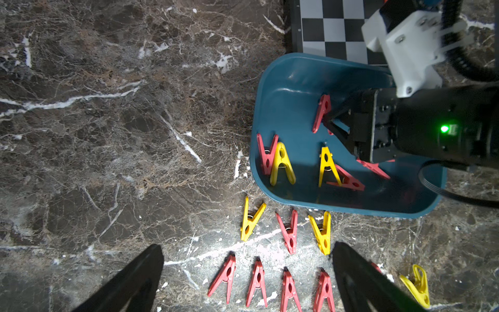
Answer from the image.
Query: Please report the distance between the lens and the red clothespin near (226, 273). (Unit: metres) Answer in JSON.
Result: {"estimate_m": 0.237}
Query: Please report the distance between the lens and the yellow clothespin near (418, 288). (Unit: metres) Answer in JSON.
Result: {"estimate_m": 0.265}
Query: Please report the distance between the lens and the black-and-grey checkered board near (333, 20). (Unit: metres) Answer in JSON.
Result: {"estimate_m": 0.251}
Query: Homework: given the wrist camera view, must the robot's hand move up or down to point directly at the red clothespin near (226, 273)? Answer in JSON.
Result: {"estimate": "down"}
